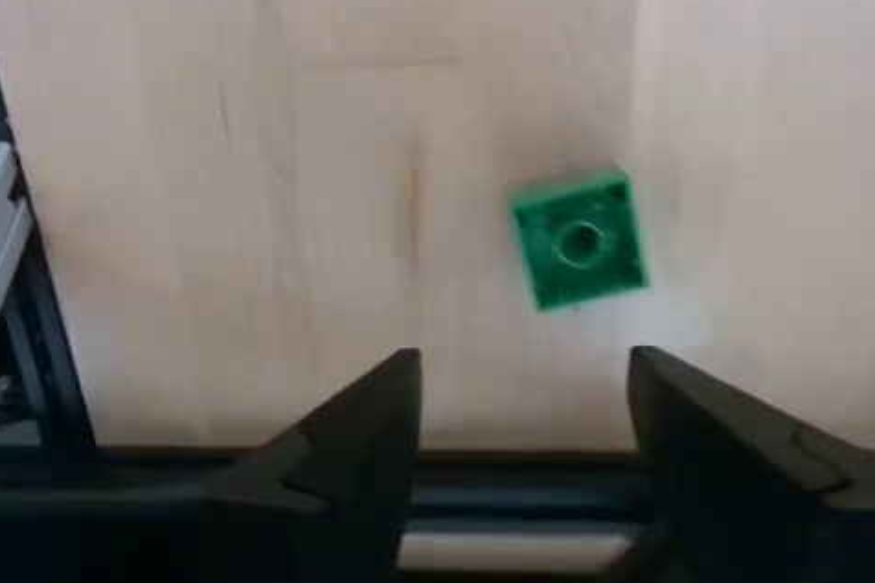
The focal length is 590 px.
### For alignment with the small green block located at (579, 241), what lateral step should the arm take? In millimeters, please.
From here, 19mm to the right.

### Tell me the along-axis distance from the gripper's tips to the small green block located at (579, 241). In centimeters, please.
Still 5.3cm.

